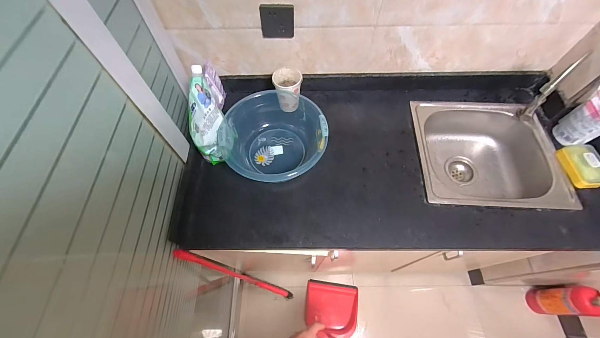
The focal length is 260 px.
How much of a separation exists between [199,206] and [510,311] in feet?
5.225

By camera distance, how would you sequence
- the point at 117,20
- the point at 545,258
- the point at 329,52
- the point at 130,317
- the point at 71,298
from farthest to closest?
the point at 545,258 > the point at 329,52 > the point at 117,20 > the point at 130,317 > the point at 71,298

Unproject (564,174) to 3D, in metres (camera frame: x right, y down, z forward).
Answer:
(0.761, 0.016, 0.741)

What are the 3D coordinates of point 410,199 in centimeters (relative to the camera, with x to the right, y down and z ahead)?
(30.8, 8.5, 71.9)

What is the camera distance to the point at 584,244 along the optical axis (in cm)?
65.8

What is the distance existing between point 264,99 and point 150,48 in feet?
1.059

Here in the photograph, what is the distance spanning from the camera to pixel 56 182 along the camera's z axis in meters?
0.354

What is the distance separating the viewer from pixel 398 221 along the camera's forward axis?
69.5 centimetres

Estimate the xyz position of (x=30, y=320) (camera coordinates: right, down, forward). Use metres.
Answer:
(-0.329, 0.185, 0.313)

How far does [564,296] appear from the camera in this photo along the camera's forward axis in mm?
1136

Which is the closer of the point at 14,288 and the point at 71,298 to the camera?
the point at 14,288

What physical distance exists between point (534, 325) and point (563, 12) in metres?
1.411

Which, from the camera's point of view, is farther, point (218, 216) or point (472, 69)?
point (472, 69)

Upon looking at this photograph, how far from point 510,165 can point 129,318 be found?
115.5 centimetres

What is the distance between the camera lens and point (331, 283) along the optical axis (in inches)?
54.02

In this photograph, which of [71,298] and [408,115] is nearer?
[71,298]

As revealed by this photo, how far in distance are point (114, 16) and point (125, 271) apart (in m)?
0.520

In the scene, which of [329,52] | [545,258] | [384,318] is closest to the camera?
[329,52]

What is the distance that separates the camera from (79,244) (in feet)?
1.271

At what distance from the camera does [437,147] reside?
93.6 cm

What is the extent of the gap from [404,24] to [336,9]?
200 millimetres

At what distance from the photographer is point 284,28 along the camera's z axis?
710 millimetres

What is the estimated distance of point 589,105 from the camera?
0.722 metres
